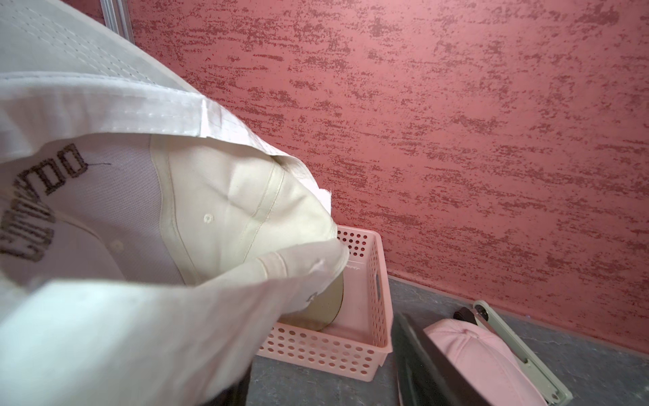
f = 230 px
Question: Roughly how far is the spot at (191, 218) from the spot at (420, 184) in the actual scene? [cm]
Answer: 39.9 centimeters

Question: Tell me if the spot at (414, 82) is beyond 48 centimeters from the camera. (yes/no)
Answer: no

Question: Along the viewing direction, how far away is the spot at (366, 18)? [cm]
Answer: 36.9 centimeters

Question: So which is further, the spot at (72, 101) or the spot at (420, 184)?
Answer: the spot at (420, 184)

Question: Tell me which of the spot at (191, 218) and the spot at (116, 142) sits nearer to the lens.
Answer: the spot at (116, 142)

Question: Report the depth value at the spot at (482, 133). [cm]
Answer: 38.2 centimeters

